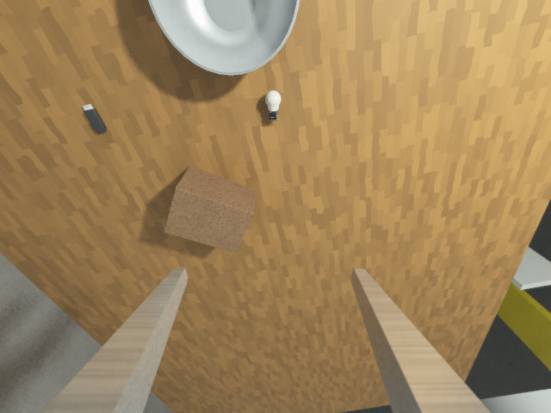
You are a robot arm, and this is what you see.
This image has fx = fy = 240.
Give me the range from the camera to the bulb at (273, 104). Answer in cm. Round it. 34 cm
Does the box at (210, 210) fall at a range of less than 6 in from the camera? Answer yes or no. no
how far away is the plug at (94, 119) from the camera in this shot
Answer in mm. 352 mm
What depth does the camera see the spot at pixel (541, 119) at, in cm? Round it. 40 cm
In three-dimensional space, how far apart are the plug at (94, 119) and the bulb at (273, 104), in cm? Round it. 26 cm
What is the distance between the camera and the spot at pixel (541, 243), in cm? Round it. 177 cm
